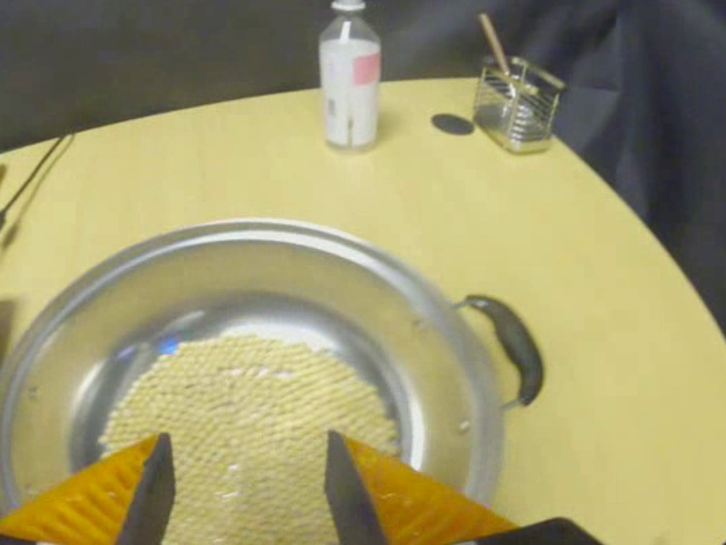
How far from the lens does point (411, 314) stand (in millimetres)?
254

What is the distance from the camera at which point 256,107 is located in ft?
1.723

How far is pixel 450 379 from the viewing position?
23.7 centimetres

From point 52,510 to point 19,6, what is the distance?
1.875 ft

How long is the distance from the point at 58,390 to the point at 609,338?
411 millimetres

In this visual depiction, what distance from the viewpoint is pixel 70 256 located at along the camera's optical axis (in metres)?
0.337

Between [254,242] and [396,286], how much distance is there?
92 millimetres

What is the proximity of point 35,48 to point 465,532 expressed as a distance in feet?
2.051

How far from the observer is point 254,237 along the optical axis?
10.20 inches

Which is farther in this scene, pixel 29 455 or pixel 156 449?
pixel 29 455

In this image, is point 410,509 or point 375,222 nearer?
point 410,509

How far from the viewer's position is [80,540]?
6.5 cm

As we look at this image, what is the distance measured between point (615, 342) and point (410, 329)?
0.203m

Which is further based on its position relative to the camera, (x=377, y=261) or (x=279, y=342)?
(x=279, y=342)

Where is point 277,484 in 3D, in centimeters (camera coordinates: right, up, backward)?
(-4.3, -14.3, -22.6)

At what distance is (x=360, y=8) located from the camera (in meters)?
0.340

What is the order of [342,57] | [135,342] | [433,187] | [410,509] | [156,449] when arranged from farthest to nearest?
[433,187] → [342,57] → [135,342] → [156,449] → [410,509]

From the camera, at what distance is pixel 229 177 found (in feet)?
1.386

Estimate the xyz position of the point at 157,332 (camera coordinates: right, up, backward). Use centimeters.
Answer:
(-13.9, -4.8, -27.1)

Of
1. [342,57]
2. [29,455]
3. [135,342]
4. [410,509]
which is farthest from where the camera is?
[342,57]

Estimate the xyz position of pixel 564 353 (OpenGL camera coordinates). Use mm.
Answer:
(163, -70, -312)

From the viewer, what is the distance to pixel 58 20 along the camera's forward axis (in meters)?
0.336

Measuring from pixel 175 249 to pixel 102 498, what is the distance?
194mm
